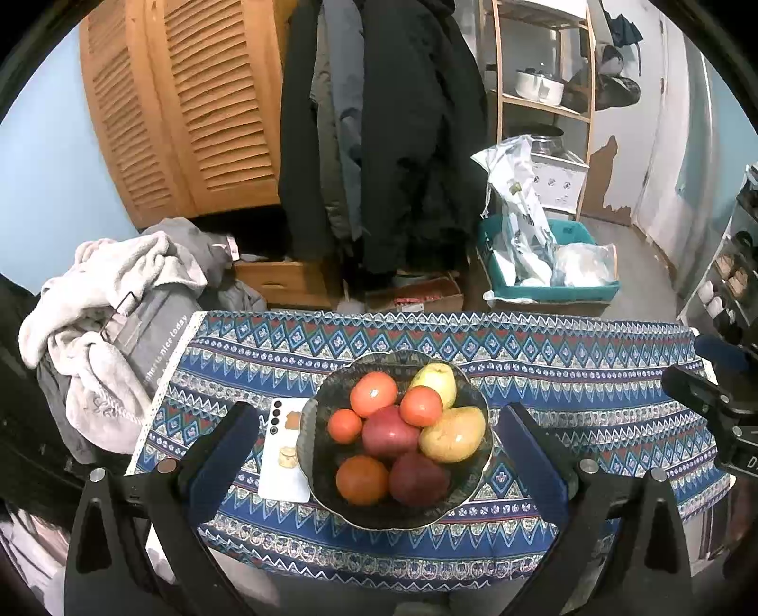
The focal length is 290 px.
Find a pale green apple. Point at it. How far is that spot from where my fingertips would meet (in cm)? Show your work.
Where the fingertips would meet: at (376, 395), depth ≈ 13.1 cm
Pale green apple: at (436, 382), depth ≈ 33.7 cm
Ahead = object depth - fingertip depth = 33.7 - 13.1 = 20.6 cm
Right of the fingertips ≈ 7.1 cm
Down from the fingertips ≈ 4.0 cm
Total distance = √(ahead² + right² + down²) = √(20.6² + 7.1² + 4.0²) = 22.2 cm
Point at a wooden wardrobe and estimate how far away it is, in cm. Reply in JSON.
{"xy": [190, 109], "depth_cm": 47.9}
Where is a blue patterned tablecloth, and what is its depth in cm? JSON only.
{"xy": [592, 379], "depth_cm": 38.2}
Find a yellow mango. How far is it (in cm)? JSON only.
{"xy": [453, 434], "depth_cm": 28.9}
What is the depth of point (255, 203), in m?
0.70
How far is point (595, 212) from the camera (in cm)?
136.8
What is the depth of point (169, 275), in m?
0.45
